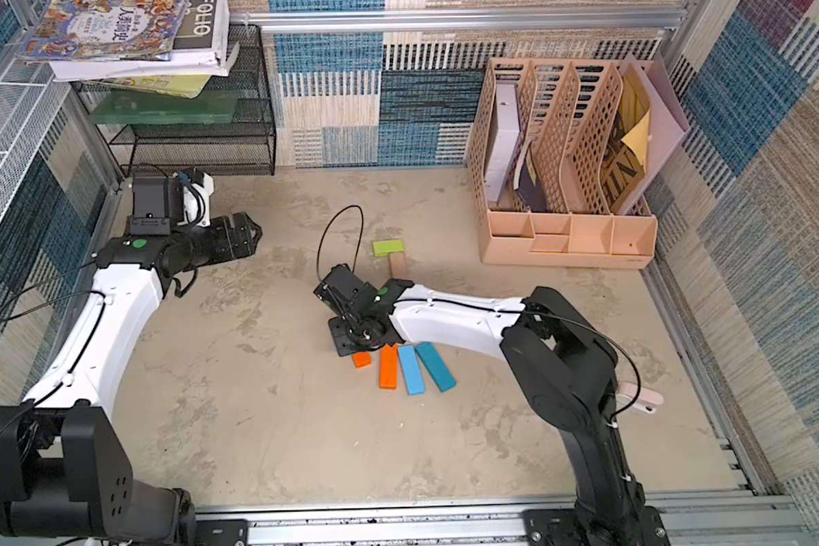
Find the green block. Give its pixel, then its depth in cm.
(382, 248), 108.8 cm
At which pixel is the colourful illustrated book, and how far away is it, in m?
(112, 25), 0.826 m
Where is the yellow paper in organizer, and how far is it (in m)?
(638, 138), 0.918 m
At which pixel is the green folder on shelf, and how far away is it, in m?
(117, 106), 1.012 m
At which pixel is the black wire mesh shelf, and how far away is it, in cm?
(235, 147), 121.4 cm
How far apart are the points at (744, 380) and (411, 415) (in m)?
0.56
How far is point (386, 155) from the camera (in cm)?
125.1
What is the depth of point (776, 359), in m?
0.80
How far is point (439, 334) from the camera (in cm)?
63.6
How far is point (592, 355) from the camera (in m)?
0.55
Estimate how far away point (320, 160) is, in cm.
124.6
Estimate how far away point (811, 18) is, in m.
0.73
